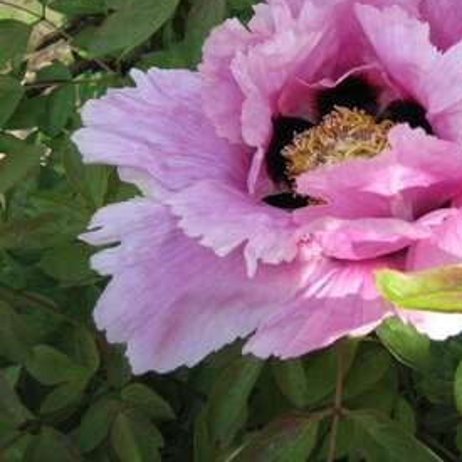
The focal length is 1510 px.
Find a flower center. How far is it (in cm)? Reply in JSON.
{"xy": [336, 141], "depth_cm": 56.2}
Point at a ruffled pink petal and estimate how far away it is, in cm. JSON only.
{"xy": [175, 288], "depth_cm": 49.7}
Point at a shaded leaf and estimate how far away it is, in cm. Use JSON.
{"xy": [441, 288], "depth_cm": 45.5}
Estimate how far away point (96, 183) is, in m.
0.60
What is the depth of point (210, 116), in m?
0.52
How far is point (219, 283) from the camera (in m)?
0.50
